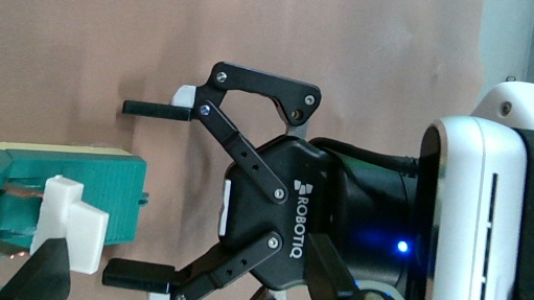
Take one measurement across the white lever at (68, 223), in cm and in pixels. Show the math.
Actual size ≈ 2.7 cm
Edges: (38, 216), (106, 233)
Apparent size = √((106 - 38)² + (233 - 216)²) = 70 px
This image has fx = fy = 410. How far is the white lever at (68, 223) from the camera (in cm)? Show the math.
Depth = focal length · actual size / apparent size = 410 · 2.7 / 70 = 15.8 cm
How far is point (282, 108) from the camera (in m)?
0.214
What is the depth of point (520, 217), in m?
0.136
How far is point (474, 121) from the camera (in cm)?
13.9
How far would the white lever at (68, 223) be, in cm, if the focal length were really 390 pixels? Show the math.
Depth = focal length · actual size / apparent size = 390 · 2.7 / 70 = 15.0 cm
